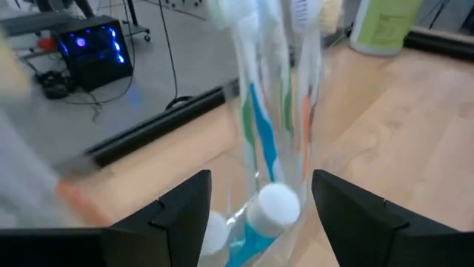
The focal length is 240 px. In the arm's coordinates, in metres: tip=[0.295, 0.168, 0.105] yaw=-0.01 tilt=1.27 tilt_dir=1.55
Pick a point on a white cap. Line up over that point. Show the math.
White cap: at (274, 208)
Spot straight below the gripper: (258, 200)
Error right in the image ≈ 0.008 m
Error up in the image ≈ -0.003 m
Image right, in the arm's axes = (cos(yaw), sin(yaw)) = (cos(-0.01), sin(-0.01)) = (1.000, -0.010)
Image up, in the arm's axes = (-sin(yaw), cos(yaw)) = (0.010, 1.000)
Move = error right · image right + error up · image up = 0.008 · (1.000, -0.010) + (-0.003) · (0.010, 1.000) = (0.008, -0.003) m
Target = tip + move = (0.295, 0.168) + (0.008, -0.003) = (0.303, 0.165) m
Distance to move = √(0.008² + (-0.003)²) = 0.009 m
Already lined up (within 0.02 m)? 0.009 < 0.02, so yes
